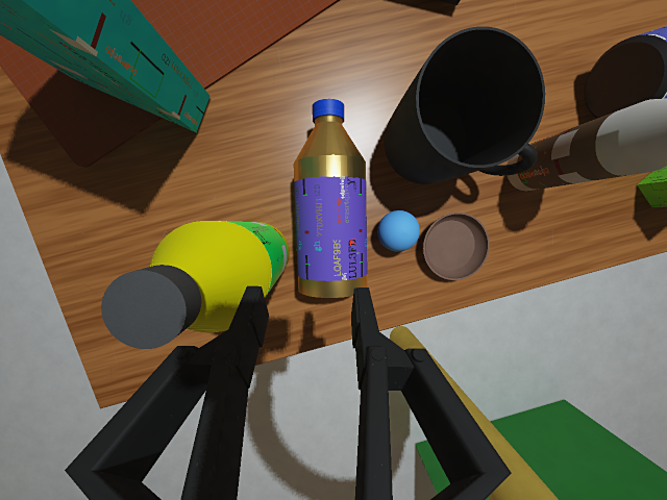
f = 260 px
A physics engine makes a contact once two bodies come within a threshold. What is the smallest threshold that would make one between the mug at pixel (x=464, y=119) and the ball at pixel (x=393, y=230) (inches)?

1.4

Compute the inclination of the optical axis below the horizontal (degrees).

83

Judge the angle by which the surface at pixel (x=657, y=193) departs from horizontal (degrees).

90

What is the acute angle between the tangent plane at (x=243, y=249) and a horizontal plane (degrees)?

62

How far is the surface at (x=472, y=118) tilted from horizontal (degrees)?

88

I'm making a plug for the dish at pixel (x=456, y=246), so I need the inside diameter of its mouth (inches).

2.8

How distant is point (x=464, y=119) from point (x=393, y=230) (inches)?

5.9

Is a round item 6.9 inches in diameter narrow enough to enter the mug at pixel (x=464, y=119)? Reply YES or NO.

NO

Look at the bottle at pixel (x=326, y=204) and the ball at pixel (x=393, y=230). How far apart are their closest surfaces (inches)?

0.6

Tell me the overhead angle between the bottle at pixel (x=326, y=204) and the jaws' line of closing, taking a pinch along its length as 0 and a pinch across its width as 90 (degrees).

88

